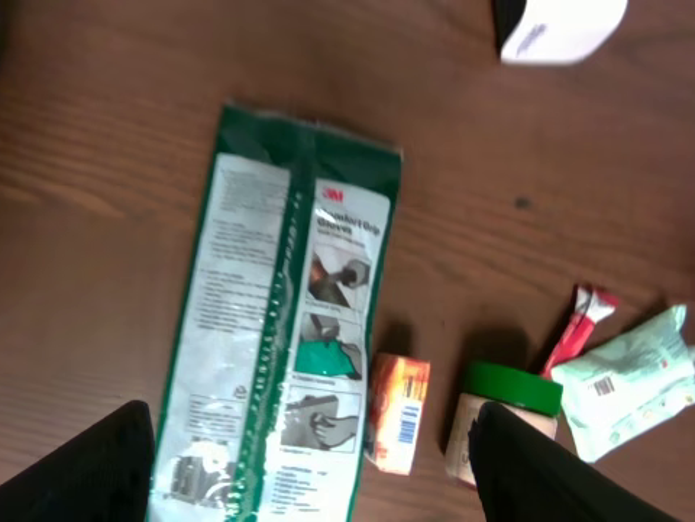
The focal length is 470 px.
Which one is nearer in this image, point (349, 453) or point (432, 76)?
point (349, 453)

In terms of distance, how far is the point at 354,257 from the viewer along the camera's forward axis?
331 mm

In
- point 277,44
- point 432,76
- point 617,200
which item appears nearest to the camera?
point 277,44

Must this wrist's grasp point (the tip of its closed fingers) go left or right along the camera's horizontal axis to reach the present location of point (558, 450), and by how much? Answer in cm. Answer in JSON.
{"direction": "right", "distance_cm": 4.1}

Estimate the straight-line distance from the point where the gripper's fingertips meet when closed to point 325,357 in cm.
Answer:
21.7

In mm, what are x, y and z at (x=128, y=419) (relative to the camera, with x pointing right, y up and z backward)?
(-42, -30, -86)

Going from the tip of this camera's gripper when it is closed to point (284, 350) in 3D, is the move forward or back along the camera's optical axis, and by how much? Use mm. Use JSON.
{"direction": "forward", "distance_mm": 208}

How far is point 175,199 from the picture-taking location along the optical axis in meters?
0.346

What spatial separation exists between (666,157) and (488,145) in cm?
18.0

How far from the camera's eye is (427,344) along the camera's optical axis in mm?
379

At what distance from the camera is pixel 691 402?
40.9 centimetres

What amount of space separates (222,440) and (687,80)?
0.528 meters

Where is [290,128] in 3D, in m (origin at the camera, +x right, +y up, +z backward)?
(-0.041, 0.094, -0.334)

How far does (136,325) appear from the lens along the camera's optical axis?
0.329 metres

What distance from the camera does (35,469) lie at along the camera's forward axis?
0.210 feet

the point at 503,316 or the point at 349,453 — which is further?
the point at 503,316

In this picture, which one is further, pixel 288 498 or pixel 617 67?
pixel 617 67

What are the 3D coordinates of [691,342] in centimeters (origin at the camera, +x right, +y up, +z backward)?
(30.3, -7.3, -43.9)

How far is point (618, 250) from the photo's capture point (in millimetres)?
433

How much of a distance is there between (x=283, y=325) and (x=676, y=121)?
0.425 metres

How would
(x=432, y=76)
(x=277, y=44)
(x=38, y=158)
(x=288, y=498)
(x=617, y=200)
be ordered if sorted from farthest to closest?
(x=617, y=200) → (x=432, y=76) → (x=277, y=44) → (x=38, y=158) → (x=288, y=498)

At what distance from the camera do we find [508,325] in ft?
1.307

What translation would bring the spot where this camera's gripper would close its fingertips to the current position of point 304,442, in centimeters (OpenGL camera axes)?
(-1.9, -8.4, -20.8)

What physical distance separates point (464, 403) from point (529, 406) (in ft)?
0.143

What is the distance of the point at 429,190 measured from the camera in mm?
397

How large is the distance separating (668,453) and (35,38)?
0.613m

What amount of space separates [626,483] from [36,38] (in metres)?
0.589
